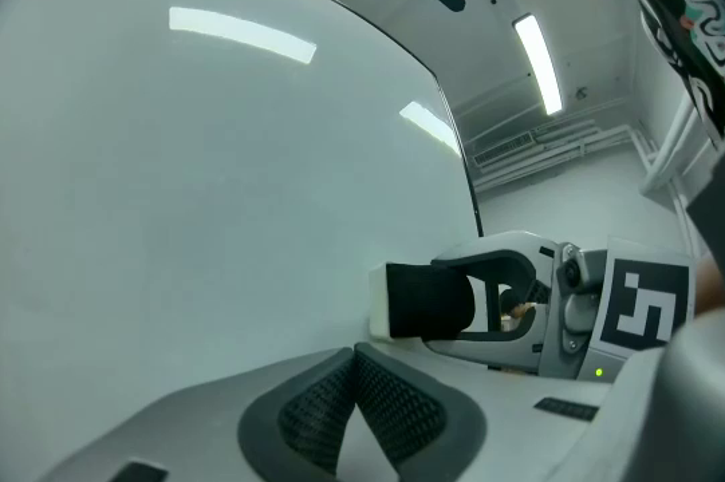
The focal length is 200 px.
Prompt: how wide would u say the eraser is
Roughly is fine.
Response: 54 mm

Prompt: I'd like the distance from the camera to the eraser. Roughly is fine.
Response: 142 mm

